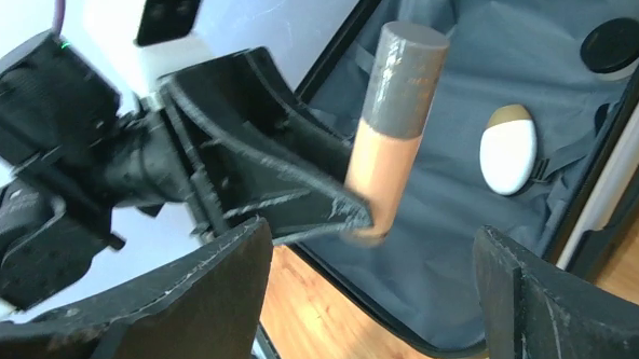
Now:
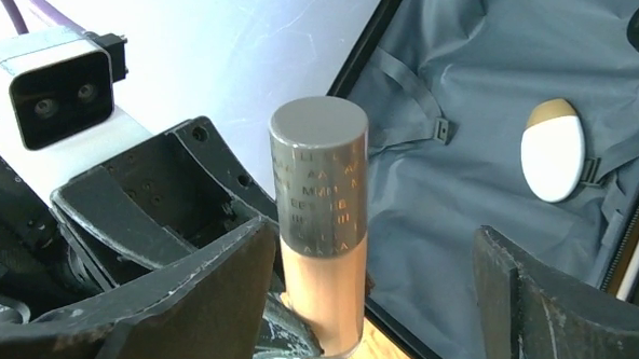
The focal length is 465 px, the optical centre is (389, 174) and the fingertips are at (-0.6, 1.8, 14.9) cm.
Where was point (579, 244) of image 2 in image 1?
[525, 230]
